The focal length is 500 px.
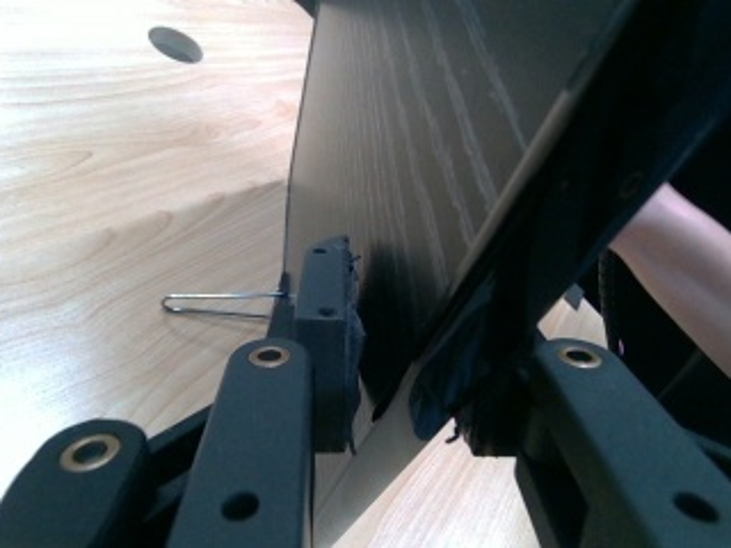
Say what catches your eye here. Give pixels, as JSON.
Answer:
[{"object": "thin metal wire", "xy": [213, 304]}]

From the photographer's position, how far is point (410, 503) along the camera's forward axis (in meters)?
0.302

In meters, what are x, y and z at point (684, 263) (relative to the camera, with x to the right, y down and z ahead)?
(0.232, -0.008, 0.371)

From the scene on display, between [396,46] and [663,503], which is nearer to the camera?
[663,503]

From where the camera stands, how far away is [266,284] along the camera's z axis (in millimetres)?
339

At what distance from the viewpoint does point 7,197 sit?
0.890ft

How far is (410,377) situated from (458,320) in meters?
0.016

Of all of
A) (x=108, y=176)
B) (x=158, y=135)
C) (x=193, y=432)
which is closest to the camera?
(x=193, y=432)

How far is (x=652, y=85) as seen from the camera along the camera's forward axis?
0.047 metres

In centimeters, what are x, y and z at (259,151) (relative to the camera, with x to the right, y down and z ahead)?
(-9.1, -10.4, 41.9)

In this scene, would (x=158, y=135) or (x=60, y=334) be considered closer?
(x=60, y=334)

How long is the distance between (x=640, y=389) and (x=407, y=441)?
0.129 ft

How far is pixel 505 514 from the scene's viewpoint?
1.106ft

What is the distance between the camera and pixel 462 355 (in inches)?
2.89

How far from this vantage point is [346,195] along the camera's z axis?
17.3 centimetres

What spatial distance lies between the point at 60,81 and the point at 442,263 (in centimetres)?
38.0

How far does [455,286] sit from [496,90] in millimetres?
26

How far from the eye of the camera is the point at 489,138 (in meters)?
0.063
